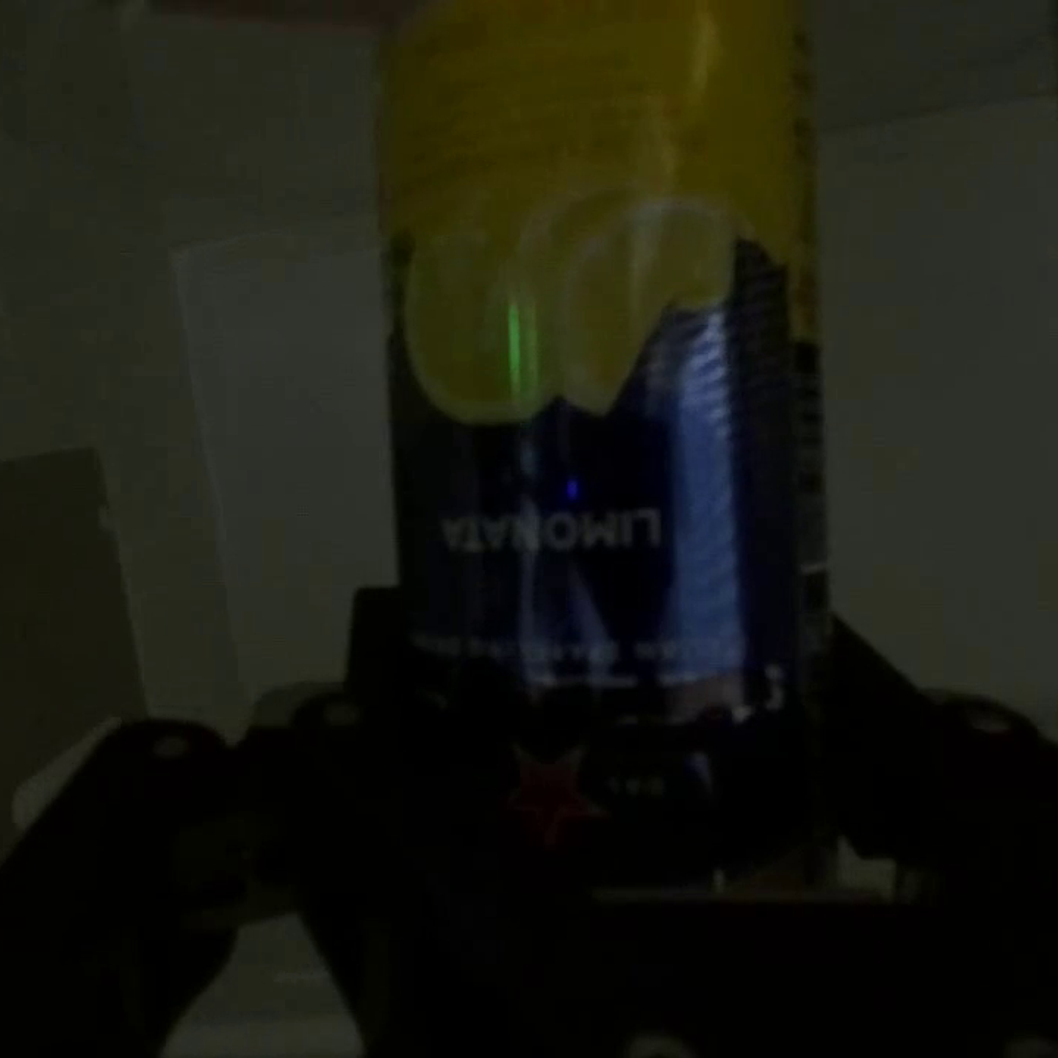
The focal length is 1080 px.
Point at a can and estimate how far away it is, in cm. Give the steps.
Location: (597, 185)
Endpoints: (394, 447), (820, 433)
Apparent size = √((820 - 394)² + (447 - 433)²) = 426 px
Physical size ≈ 5.4 cm
Depth = focal length × physical size / apparent size = 1080 × 5.4 / 426 = 13.7 cm
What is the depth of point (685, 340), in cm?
12.6
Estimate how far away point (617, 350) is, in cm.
12.6
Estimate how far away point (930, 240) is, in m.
0.40
